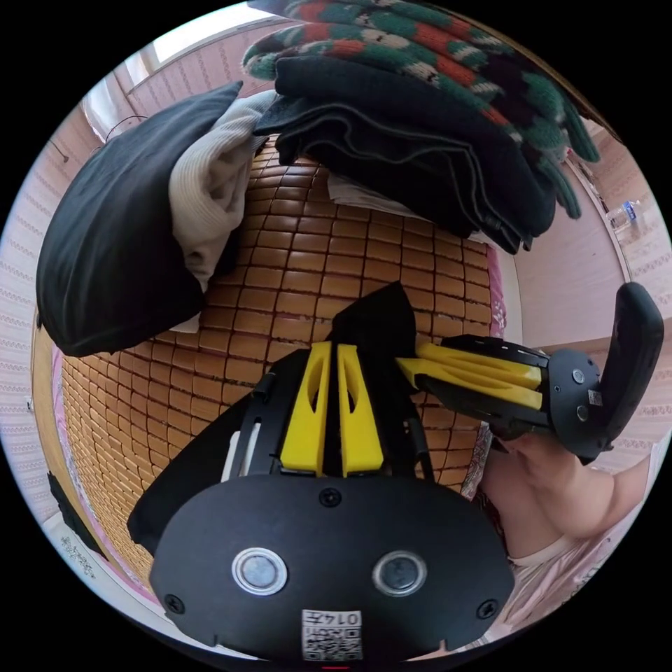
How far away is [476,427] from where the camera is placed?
0.16m
